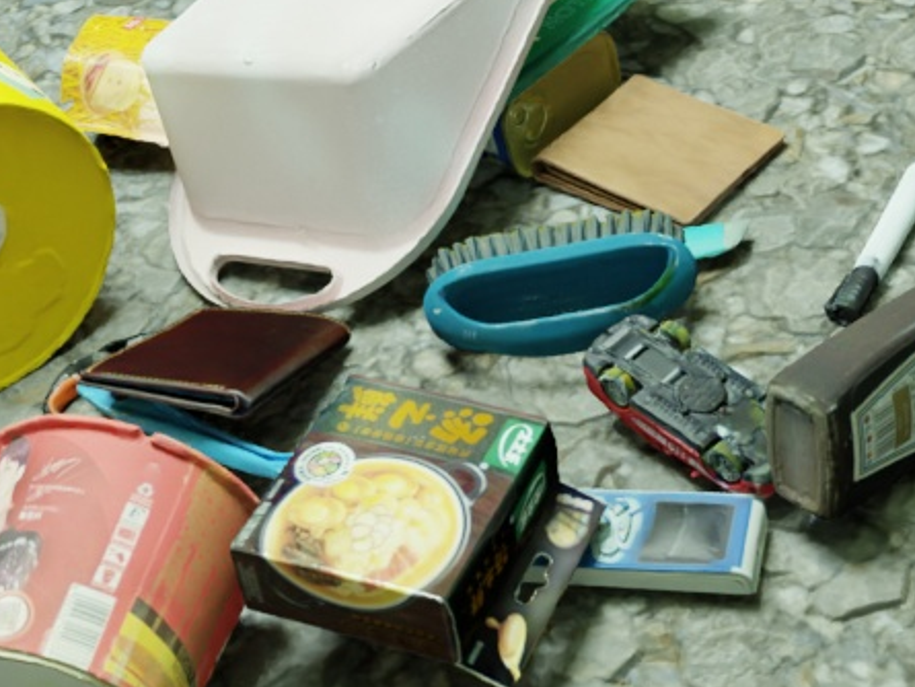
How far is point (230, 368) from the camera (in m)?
0.960
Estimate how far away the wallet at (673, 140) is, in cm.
109.1
